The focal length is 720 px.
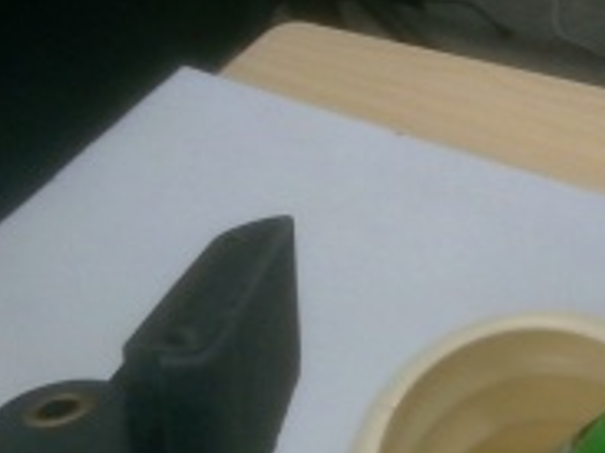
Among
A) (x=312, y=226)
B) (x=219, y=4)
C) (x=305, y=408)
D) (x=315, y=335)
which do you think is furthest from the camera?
(x=219, y=4)

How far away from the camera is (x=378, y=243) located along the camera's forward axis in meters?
0.367

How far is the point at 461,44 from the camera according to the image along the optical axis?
5.860ft

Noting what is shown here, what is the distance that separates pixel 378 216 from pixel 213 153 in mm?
129

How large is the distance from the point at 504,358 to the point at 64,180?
362 millimetres

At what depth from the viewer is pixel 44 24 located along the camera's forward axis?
91.3cm

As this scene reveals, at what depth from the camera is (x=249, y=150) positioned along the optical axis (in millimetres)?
450

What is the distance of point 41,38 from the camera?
0.914 m

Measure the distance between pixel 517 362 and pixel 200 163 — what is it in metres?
0.293

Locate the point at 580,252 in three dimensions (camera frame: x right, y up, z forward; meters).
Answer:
(0.130, -0.013, 0.321)

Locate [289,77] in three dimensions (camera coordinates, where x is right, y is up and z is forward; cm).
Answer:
(-0.7, 10.7, 52.5)

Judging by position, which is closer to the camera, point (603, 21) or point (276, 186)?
point (276, 186)

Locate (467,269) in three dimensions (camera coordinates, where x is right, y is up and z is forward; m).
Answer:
(0.079, -0.021, 0.337)

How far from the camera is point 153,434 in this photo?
0.232 feet

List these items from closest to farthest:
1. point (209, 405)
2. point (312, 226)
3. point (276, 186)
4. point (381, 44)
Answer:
point (209, 405) → point (312, 226) → point (276, 186) → point (381, 44)

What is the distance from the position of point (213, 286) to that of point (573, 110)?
1.248ft

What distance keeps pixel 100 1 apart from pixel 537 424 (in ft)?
2.908

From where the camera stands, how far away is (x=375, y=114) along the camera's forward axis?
1.540 feet

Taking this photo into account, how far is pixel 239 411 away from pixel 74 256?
1.244 feet

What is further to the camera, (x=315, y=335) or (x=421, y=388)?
(x=315, y=335)

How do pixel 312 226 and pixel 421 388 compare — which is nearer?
pixel 421 388

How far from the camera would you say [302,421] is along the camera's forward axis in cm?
31.4

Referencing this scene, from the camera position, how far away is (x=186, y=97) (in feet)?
1.679
